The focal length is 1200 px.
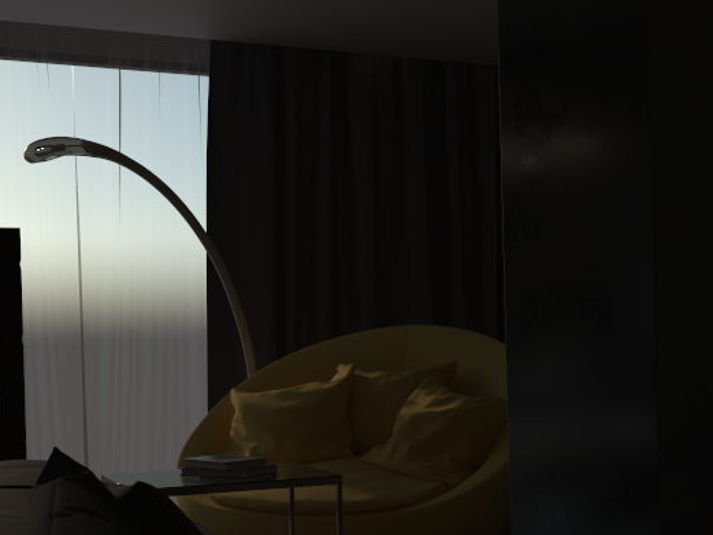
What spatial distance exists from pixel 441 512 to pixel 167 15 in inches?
113

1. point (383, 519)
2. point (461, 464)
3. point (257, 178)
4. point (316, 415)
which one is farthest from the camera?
point (257, 178)

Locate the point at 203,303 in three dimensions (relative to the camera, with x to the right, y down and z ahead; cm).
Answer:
(-84, 20, 662)

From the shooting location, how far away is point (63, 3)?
18.2 ft

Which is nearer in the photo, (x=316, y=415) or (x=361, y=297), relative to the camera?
(x=316, y=415)

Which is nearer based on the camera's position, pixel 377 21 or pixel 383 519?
pixel 383 519

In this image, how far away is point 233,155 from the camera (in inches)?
254

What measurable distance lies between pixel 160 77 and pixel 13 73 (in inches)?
31.7

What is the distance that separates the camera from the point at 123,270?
6.51 meters

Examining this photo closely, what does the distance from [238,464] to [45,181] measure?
11.1 ft

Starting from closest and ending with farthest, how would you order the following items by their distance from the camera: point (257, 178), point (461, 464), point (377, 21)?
point (461, 464)
point (377, 21)
point (257, 178)

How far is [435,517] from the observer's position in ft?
13.7

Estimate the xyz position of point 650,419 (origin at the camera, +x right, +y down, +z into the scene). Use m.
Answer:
(0.09, 0.05, 0.36)

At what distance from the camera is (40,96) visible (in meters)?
6.37

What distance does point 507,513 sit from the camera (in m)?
4.34

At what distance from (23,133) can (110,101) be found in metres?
0.48

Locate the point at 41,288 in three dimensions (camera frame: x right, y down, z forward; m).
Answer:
(-1.63, 0.11, 6.23)

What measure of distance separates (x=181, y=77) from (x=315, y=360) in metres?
2.15

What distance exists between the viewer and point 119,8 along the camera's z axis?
18.6 ft

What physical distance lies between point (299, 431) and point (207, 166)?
2010 millimetres

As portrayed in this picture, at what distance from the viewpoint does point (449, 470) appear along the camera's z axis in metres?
4.40

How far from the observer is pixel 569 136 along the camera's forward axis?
15.9 inches
